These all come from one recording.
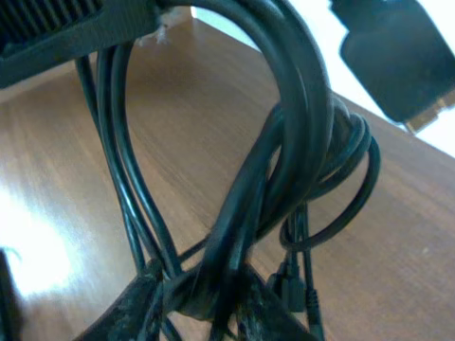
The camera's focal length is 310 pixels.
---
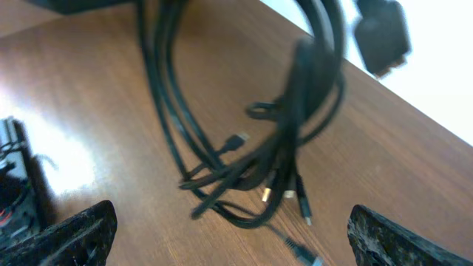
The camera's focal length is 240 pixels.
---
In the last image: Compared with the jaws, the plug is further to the right in the image.
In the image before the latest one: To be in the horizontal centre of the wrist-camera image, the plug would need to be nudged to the left.
